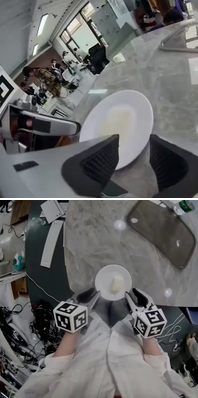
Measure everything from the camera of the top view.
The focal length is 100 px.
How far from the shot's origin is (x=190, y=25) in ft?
0.662

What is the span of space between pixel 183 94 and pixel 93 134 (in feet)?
0.601

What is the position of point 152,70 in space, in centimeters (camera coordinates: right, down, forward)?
(12.8, -7.0, 20.5)

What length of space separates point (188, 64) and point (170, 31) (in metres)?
0.293

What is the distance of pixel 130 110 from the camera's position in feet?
0.553

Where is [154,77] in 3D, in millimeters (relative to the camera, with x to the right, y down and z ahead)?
(120, -47, 185)

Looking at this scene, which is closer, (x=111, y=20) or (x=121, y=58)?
(x=121, y=58)

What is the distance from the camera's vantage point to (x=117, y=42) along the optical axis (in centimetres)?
277.6

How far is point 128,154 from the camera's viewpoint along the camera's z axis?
0.387ft

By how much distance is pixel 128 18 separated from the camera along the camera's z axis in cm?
200.8

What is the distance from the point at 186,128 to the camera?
8.8cm

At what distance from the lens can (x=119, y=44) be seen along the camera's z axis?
8.902ft

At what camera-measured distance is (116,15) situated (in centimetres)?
220.7

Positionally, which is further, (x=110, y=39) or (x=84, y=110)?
(x=110, y=39)

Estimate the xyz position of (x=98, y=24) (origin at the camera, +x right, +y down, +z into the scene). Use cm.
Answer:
(-17.6, -247.0, 275.7)

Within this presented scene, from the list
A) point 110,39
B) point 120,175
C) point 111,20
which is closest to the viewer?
point 120,175

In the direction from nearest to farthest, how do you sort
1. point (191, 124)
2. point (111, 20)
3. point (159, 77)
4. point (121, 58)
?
point (191, 124) → point (159, 77) → point (121, 58) → point (111, 20)

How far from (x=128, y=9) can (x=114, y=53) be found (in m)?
1.419

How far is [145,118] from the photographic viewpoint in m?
0.133

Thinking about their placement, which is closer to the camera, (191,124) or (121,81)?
(191,124)

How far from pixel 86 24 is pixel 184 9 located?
3834 mm

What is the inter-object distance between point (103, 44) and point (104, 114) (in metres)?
4.588

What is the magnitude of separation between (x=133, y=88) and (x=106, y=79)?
15.1cm
